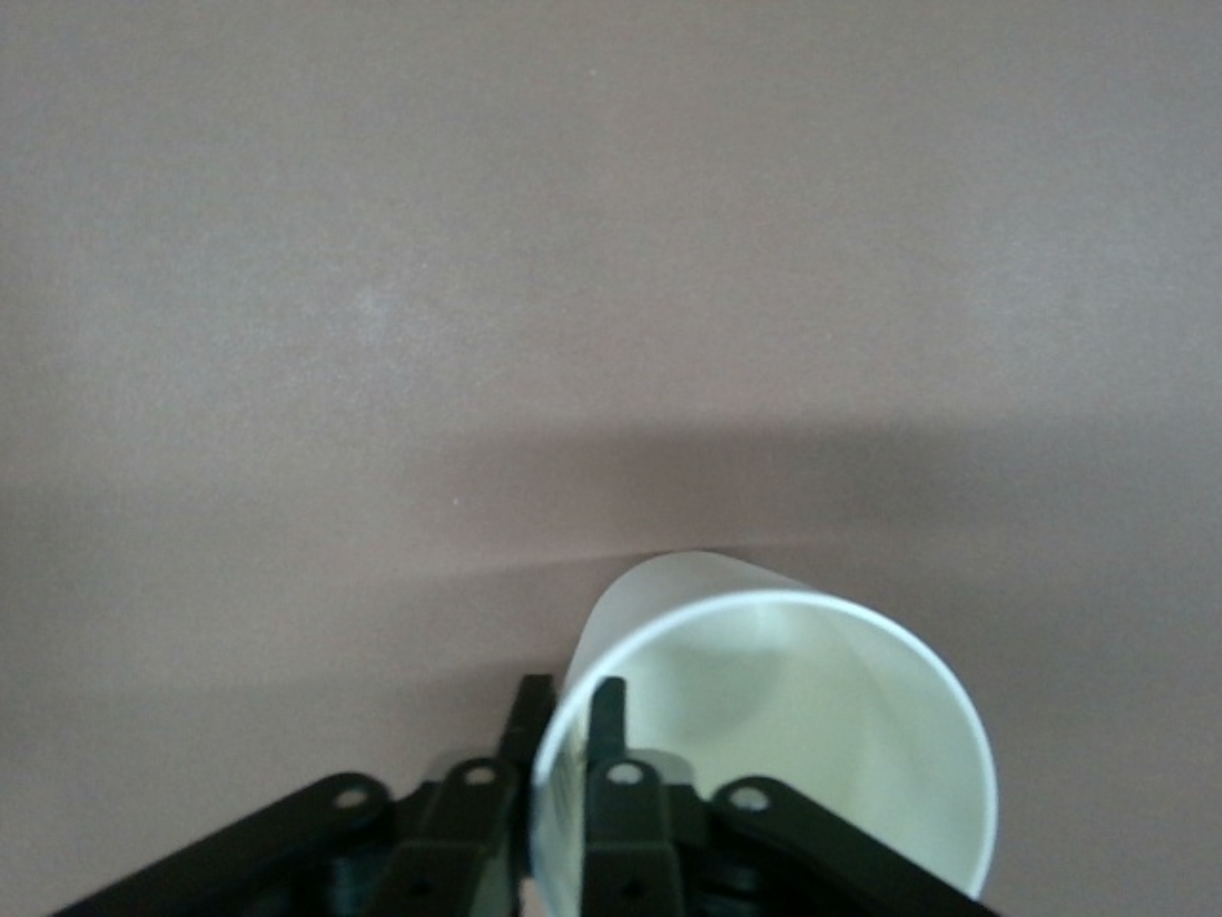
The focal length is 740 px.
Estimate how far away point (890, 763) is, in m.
0.155
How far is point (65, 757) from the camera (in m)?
0.194
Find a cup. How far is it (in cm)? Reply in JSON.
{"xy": [757, 673], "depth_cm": 19.6}
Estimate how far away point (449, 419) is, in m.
0.192
